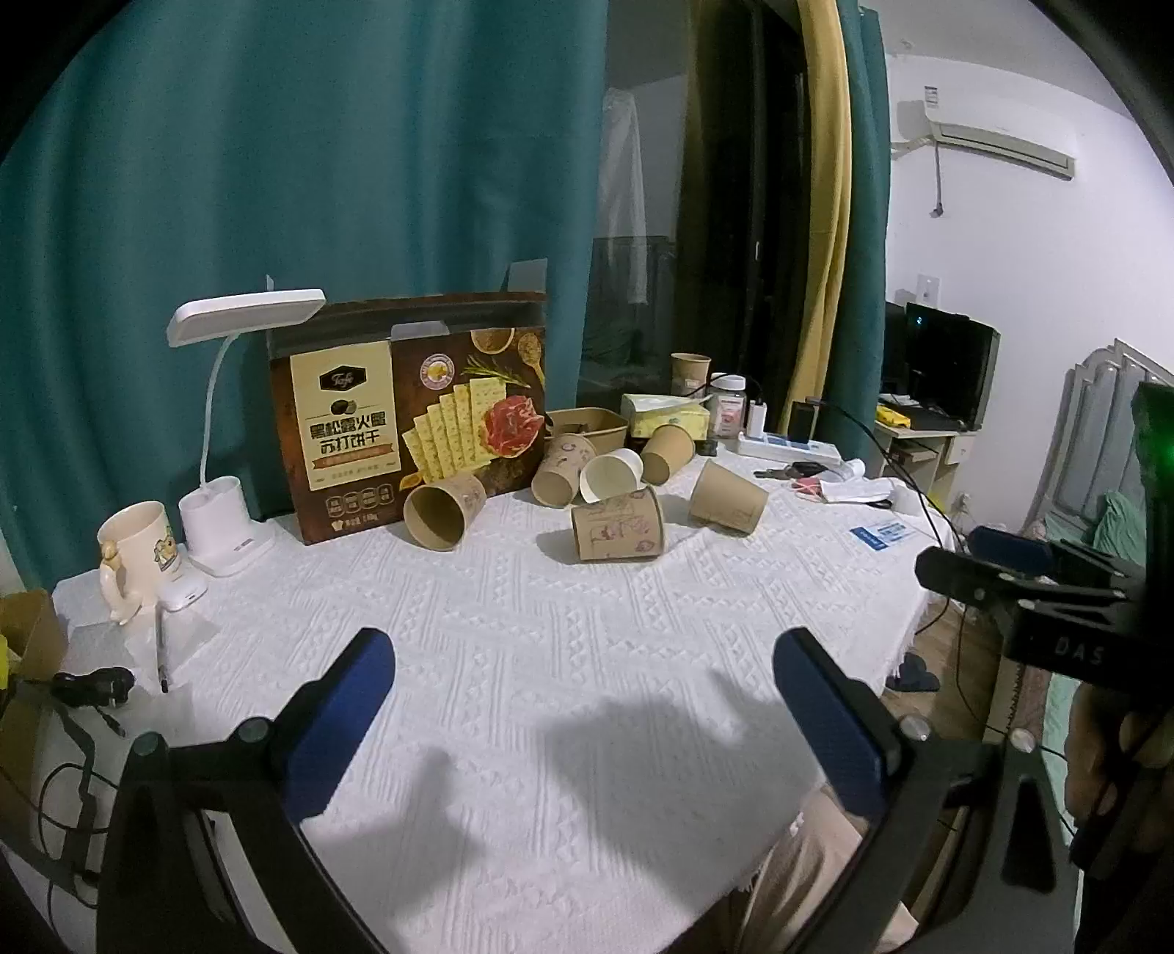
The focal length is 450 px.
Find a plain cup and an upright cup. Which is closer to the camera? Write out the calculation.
Plain cup: at (728, 497), depth ≈ 49.2 cm
Upright cup: at (690, 371), depth ≈ 77.3 cm
Depths: 49.2 < 77.3
Answer: plain cup
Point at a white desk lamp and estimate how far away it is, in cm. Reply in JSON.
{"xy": [216, 516], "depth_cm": 38.1}
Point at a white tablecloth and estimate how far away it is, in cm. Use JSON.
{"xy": [558, 661], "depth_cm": 33.6}
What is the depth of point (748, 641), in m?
0.357
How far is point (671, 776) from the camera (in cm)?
24.5
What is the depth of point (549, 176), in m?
0.500
